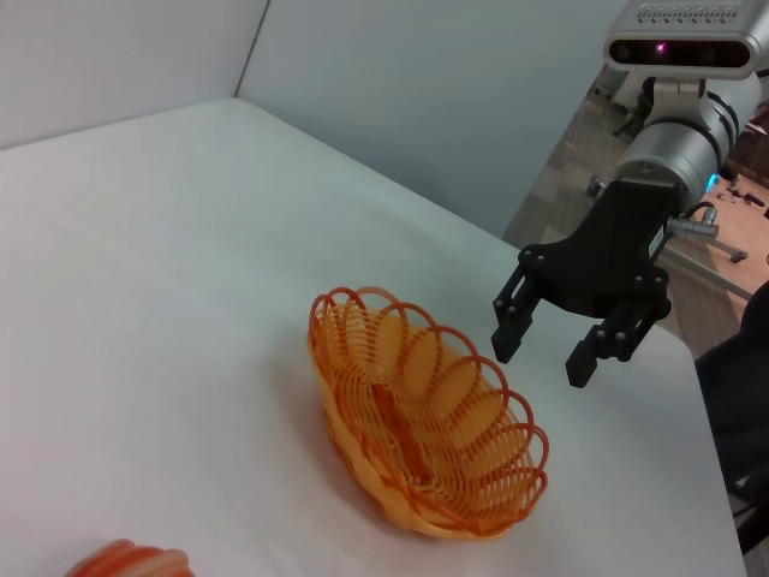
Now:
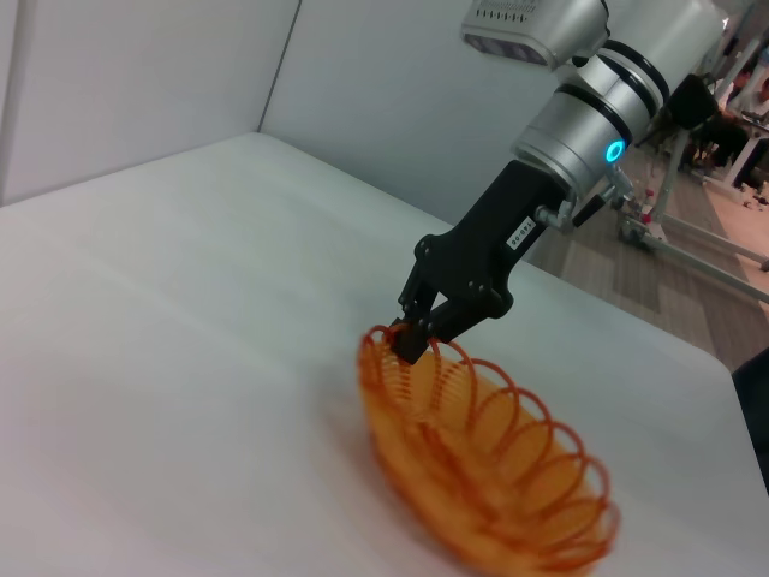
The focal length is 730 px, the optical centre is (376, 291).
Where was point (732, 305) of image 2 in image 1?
[700, 294]
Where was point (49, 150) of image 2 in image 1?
[19, 103]
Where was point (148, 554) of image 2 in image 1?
[106, 503]
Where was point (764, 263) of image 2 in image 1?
[734, 255]
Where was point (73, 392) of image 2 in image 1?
[36, 344]
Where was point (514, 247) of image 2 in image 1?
moved
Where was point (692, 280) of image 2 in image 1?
[663, 268]
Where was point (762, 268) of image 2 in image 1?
[732, 259]
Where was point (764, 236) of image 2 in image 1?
[736, 228]
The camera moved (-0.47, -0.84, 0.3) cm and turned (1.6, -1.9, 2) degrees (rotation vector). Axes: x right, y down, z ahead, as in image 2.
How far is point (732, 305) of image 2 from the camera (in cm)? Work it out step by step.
Match in image 1: (700, 294)
Lens distortion: small
Without the rotation = (700, 294) rotated by (-1.6, 1.9, -2) degrees = (730, 303)
Parallax in x = 730 - 732 = -2 px, too small to triangulate
Depth by eye: about 299.3 cm
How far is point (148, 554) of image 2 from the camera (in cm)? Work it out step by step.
Match in image 1: (106, 503)
Lens distortion: small
Without the rotation = (106, 503) rotated by (-1.6, 1.9, -2) degrees = (139, 532)
Parallax in y = 532 - 554 = -22 px
Pixels from centre = 532 - 291 = 241 px
Depth = (focal length * move down - pixels from centre * move ahead) / parallax = (730 * (-0.84) - 241 * 0.3) / (-22) = (-613.2 - 72.3) / (-22) = -685.5 / (-22) = 31.2 cm
